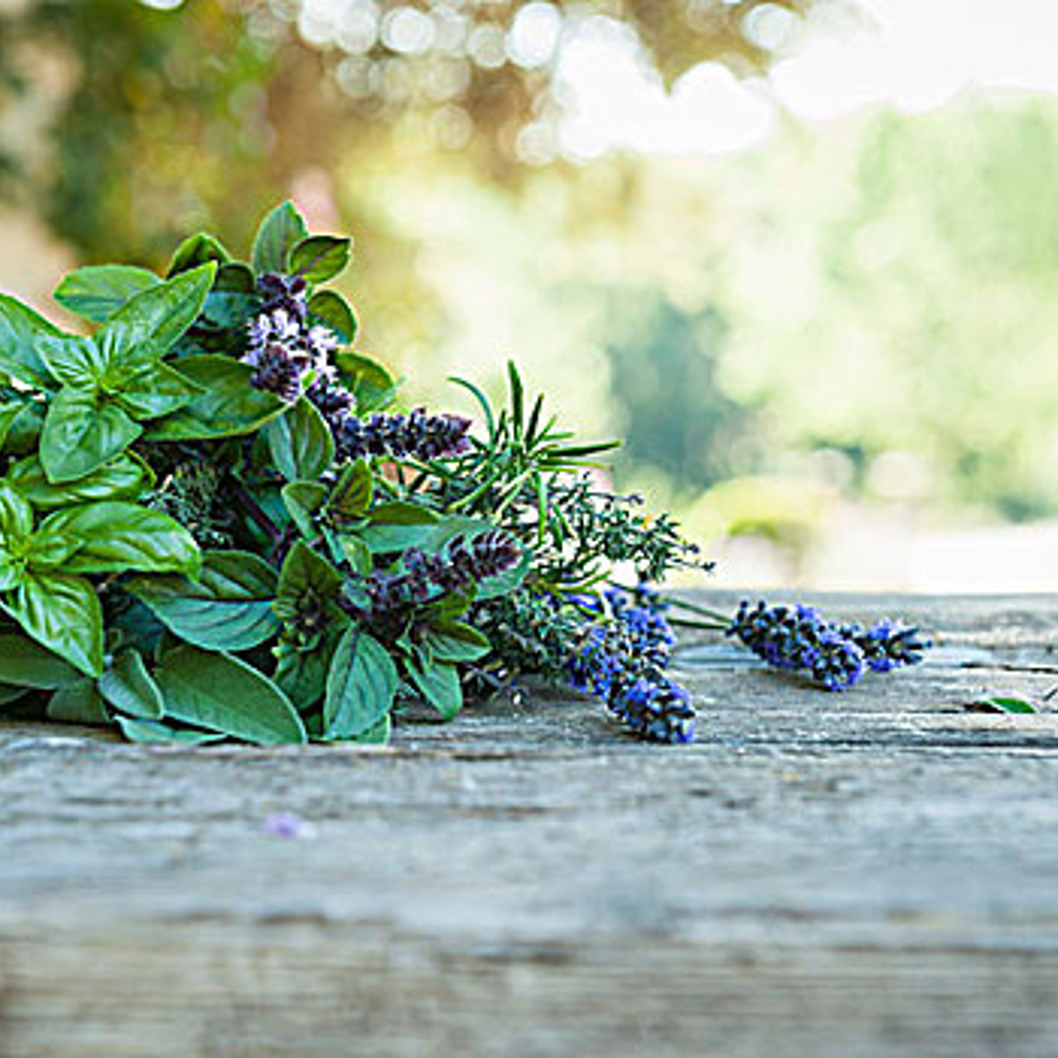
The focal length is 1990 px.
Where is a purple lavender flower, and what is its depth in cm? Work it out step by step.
Position in the image: (633, 669)
Edge pixels: (593, 597), (672, 742)
Apparent span = sqrt((672 - 593)**2 + (742 - 597)**2) = 165 px
Real span ~ 4.7 cm
Depth = focal length * real span / apparent span = 1990 * 4.7 / 165 = 56.7 cm
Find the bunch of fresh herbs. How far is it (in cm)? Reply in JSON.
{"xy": [194, 530], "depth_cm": 56.4}
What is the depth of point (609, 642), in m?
0.581
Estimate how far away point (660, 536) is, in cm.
59.7
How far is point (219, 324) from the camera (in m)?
0.598
